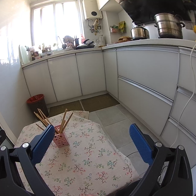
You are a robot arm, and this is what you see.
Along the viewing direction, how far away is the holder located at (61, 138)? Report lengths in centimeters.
41.1 cm.

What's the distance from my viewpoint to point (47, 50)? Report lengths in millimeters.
1448 mm.

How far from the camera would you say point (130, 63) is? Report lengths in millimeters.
776 mm.

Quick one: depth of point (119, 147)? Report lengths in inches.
26.2 in.

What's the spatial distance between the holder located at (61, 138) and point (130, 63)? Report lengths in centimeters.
79.9 cm.

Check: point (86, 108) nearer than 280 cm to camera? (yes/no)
Yes.

